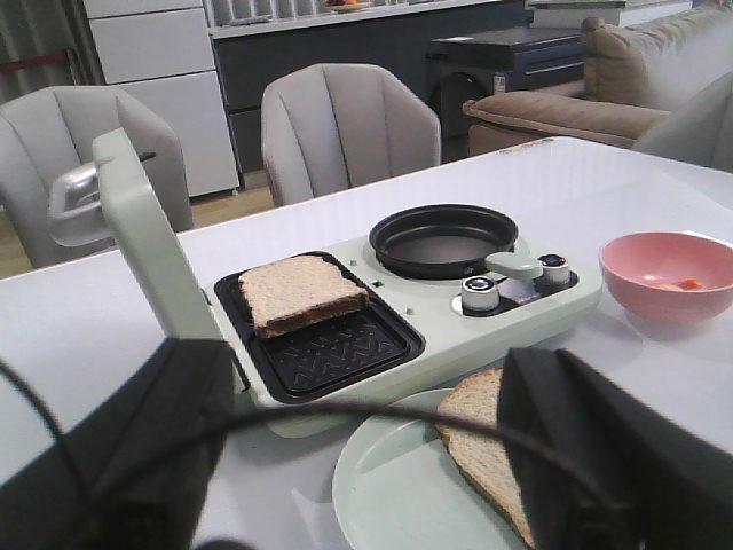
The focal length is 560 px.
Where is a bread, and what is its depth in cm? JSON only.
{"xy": [293, 292], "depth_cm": 53.7}
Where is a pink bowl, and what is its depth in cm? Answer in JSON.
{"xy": [672, 277], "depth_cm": 60.8}
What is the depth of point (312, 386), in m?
0.440
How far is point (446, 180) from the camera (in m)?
1.029
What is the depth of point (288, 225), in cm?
90.1
